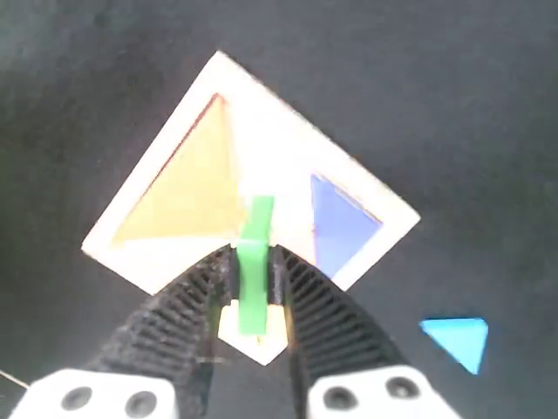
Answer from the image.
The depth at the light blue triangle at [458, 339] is 22.5 cm.
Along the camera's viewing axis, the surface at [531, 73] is 17.8 cm out.
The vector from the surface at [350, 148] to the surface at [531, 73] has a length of 8.6 cm.
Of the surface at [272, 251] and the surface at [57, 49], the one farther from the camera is the surface at [57, 49].
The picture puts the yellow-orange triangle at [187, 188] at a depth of 19.5 cm.
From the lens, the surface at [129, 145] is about 18.9 cm away.
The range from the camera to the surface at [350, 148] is 19.0 cm.
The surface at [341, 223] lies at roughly 20.2 cm from the camera.
